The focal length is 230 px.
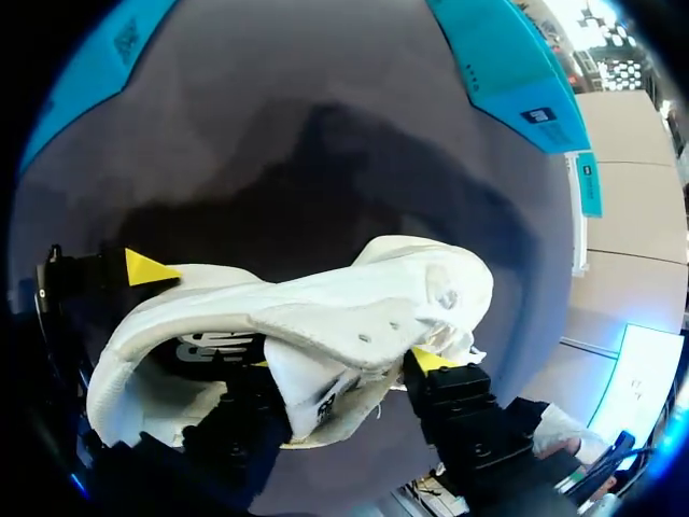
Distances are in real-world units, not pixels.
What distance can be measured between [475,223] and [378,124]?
159 mm

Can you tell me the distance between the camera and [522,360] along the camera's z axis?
388 mm

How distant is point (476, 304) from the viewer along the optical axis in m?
0.15

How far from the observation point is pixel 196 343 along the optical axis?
0.328ft

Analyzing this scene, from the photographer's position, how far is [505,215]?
10.89 inches

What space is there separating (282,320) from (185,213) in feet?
0.40

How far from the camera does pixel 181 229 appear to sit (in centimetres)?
12.1

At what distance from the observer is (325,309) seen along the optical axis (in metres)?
0.08

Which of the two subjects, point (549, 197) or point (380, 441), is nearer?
point (380, 441)

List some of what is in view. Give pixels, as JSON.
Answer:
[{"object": "tongue", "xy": [313, 393]}]

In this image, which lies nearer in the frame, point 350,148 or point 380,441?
point 350,148

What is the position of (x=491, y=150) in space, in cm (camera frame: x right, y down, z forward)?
(18.7, -16.3, 25.2)

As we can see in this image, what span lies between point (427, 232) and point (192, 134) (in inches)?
8.81

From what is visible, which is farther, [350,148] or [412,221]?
[412,221]

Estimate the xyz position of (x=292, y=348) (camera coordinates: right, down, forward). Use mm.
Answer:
(-23, 28, 71)

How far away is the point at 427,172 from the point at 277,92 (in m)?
0.16

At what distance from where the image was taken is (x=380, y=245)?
7.02 inches

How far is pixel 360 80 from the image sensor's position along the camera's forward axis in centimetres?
16.2
